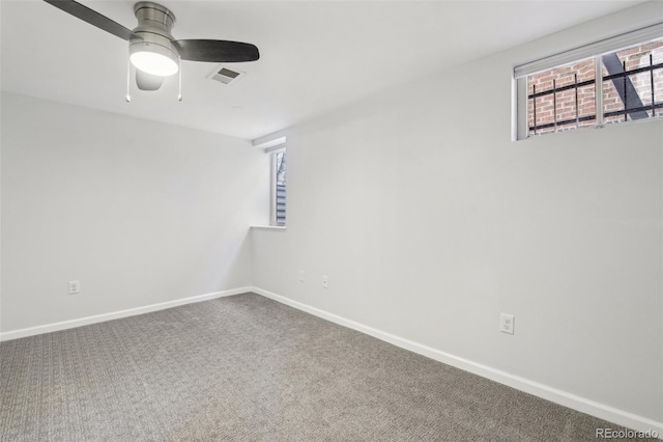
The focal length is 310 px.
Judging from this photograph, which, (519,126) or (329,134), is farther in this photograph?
(329,134)

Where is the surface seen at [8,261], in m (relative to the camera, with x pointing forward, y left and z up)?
(2.78, 2.93, -0.37)

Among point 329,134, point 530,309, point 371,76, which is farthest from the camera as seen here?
point 329,134

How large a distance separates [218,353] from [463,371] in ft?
6.28

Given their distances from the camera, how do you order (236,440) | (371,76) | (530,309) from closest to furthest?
(236,440) → (530,309) → (371,76)

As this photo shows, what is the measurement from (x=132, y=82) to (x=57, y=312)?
2.35 metres

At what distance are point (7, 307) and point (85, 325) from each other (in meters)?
0.62

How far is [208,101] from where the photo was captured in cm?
295

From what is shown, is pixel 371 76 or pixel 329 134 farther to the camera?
pixel 329 134

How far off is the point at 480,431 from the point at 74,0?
2802 mm

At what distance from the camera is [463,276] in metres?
2.26

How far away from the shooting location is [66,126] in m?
3.04

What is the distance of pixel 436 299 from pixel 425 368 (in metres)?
0.52

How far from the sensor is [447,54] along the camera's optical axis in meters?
2.12

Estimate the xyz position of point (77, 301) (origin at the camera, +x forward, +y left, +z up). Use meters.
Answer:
(3.12, 2.59, -0.82)

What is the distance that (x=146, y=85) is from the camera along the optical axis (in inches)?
81.4

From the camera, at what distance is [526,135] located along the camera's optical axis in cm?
205

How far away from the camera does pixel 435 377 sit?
215 cm

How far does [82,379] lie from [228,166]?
2.82 metres

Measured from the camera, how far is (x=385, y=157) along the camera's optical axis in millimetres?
2752

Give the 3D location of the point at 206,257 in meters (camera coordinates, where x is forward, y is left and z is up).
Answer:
(4.05, 1.65, -0.49)

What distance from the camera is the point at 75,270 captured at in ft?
10.2

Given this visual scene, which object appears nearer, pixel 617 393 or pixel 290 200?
pixel 617 393
